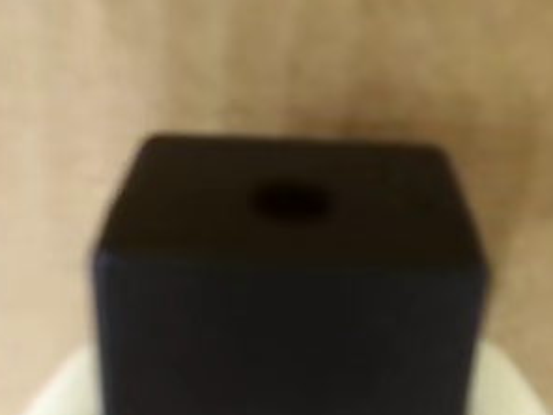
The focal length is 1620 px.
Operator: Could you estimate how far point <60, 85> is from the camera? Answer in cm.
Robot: around 14.2 centimetres
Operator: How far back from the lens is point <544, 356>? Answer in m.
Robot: around 0.149 metres
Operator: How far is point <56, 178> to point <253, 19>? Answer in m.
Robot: around 0.024 metres
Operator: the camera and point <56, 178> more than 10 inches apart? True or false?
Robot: false
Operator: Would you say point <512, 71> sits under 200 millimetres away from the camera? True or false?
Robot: true
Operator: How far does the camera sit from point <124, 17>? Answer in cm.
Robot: around 13.8 centimetres
